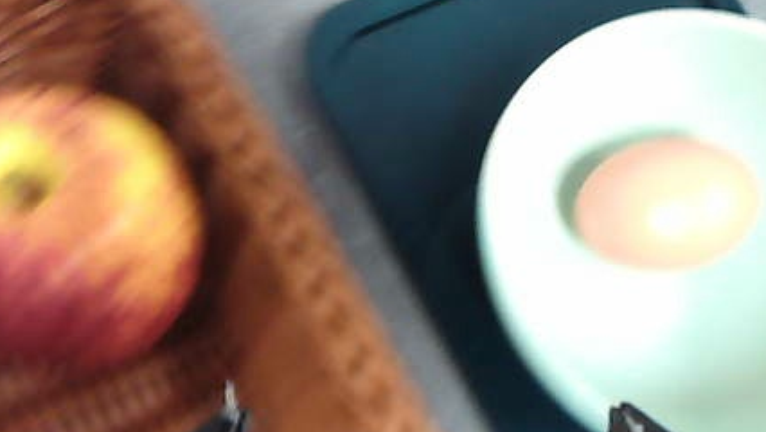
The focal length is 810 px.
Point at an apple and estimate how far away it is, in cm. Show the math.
Pixel: (38, 222)
Opposite edges: (18, 357), (57, 86)
Span in the image = √((57 − 18)² + (357 − 86)²) = 274 px
True span ≈ 6.8 cm
Distance = focal length × true span / span in the image = 810 × 6.8 / 274 = 20.1 cm
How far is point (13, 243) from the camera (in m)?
0.185
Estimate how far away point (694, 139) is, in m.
0.285
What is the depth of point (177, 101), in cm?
22.3
